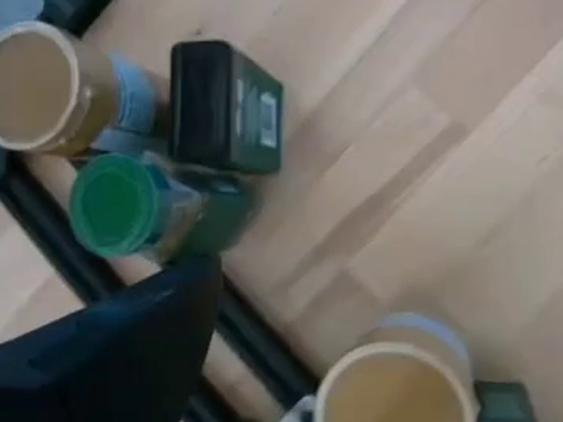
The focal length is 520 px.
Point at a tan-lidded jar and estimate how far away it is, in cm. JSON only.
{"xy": [397, 408], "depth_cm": 19.2}
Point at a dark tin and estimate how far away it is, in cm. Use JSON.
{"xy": [508, 413], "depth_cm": 24.4}
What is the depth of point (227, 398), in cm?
32.4
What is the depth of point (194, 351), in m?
0.096
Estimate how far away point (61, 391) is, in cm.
6.2
